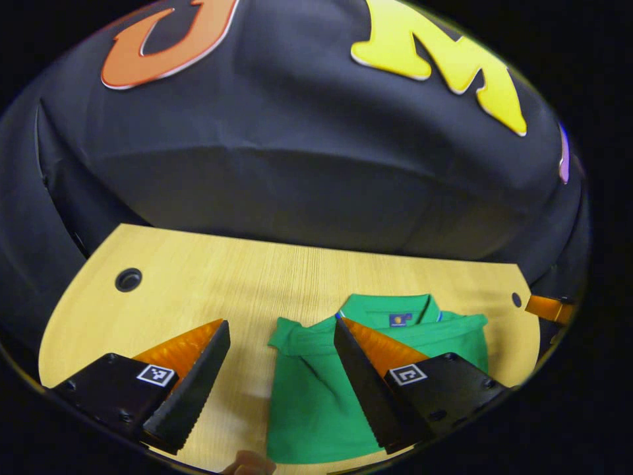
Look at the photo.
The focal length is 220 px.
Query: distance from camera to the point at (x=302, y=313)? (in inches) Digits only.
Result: 10.8
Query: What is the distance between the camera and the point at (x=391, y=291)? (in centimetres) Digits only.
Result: 32.6
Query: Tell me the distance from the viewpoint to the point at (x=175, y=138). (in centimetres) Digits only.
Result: 20.9
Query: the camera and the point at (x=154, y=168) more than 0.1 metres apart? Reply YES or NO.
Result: YES
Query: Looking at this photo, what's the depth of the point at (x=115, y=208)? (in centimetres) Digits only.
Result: 29.3
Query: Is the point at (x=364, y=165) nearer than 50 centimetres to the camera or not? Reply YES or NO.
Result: YES
